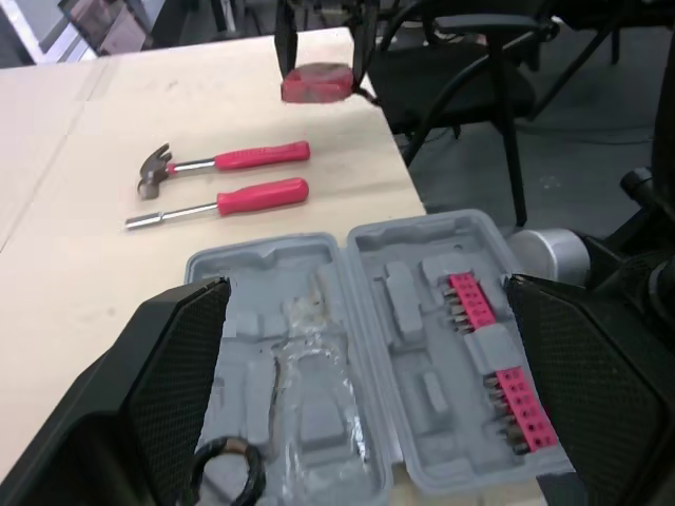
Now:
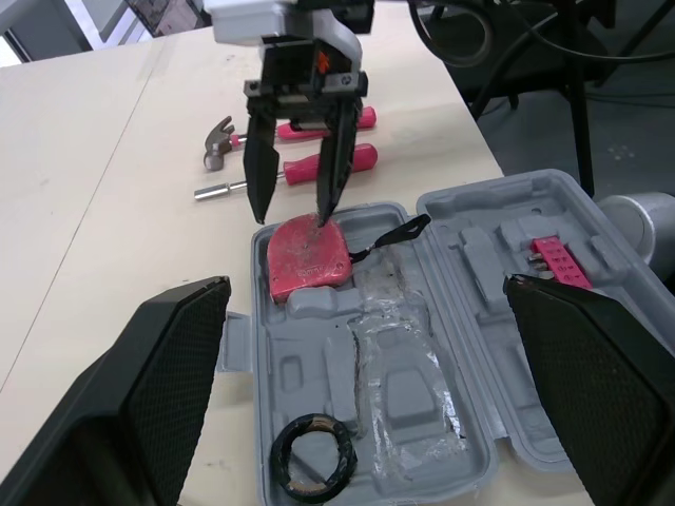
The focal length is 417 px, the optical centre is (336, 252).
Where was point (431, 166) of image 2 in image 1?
[359, 200]
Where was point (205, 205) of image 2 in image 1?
[136, 233]
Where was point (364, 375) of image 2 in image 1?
[281, 399]
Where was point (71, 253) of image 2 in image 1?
out of view
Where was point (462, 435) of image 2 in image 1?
[366, 459]
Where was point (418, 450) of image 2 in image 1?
[324, 473]
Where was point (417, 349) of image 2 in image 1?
[334, 376]
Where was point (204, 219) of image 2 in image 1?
[135, 247]
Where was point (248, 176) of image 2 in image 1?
moved
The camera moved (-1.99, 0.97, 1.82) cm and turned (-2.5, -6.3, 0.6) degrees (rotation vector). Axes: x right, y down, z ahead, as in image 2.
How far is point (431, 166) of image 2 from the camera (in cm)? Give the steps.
Same point in image 1: (359, 200)
Lens distortion: small
With the camera's turn undone = (359, 200) rotated by (2.5, 6.3, -0.6) degrees = (405, 180)
Shift in x = 405 - 431 = -26 px
Pixels from centre = 405 - 336 = 69 px
Depth = (focal length * move right - pixels from centre * move ahead) / shift = (417 * (-1.99) - 69 * 1.82) / (-26) = (-829.83 - 125.58) / (-26) = -955.41 / (-26) = 36.7 cm
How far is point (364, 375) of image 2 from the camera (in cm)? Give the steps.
Same point in image 1: (281, 399)
Lens distortion: small
With the camera's turn undone = (281, 399) rotated by (2.5, 6.3, -0.6) degrees = (329, 378)
Shift in x = 329 - 364 = -35 px
Pixels from centre = 329 - 336 = -7 px
Depth = (focal length * move right - pixels from centre * move ahead) / shift = (417 * (-1.99) - (-7) * 1.82) / (-35) = (-829.83 - (-12.74)) / (-35) = -817.09 / (-35) = 23.3 cm
